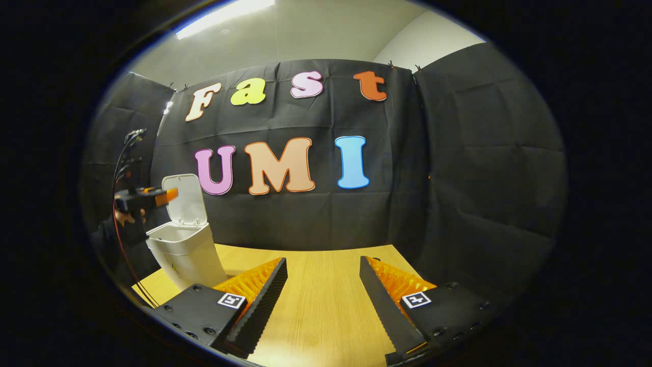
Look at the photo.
Tell me how far into the scene point [242, 150] sits, measured from the camera. I need it in m.
It's roughly 0.795 metres from the lens.
Give the pixel coordinates of a white bin.
[186, 252]
